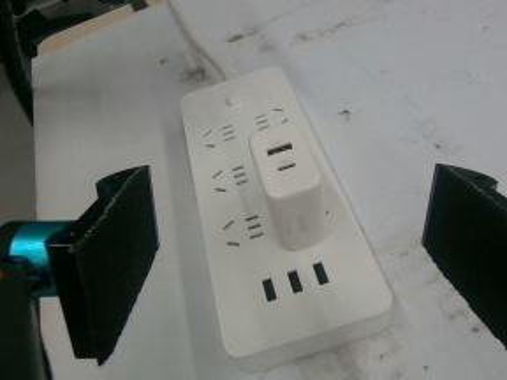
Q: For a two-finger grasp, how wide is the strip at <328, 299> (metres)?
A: 0.086 m
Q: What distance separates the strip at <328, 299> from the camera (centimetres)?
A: 18.9 cm
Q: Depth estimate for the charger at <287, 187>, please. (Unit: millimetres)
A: 176 mm
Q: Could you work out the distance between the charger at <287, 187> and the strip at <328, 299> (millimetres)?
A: 60 mm
